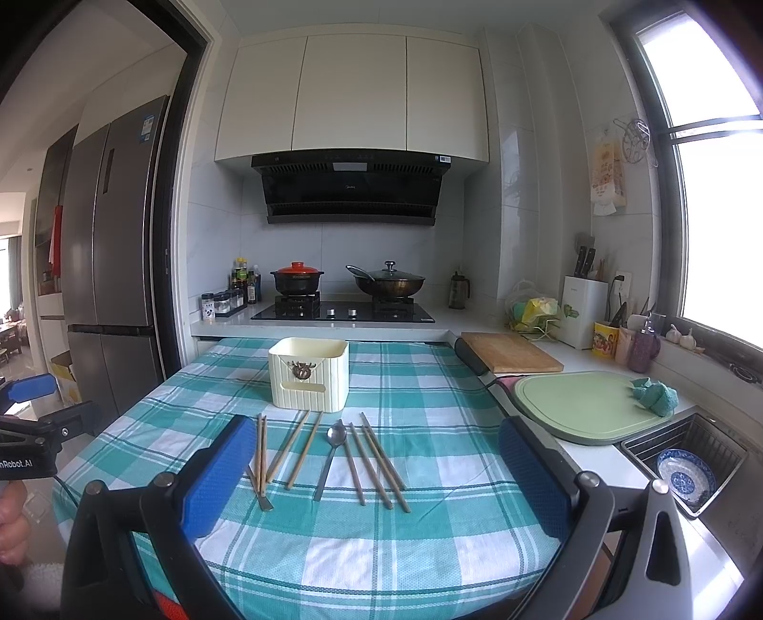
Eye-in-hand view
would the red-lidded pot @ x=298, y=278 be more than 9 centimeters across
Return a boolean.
true
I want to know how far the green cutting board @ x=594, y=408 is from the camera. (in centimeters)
44.5 centimeters
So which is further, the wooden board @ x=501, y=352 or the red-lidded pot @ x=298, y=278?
the red-lidded pot
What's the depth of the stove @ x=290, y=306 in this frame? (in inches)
50.3 inches
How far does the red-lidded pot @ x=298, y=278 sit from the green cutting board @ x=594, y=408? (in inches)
46.4 inches
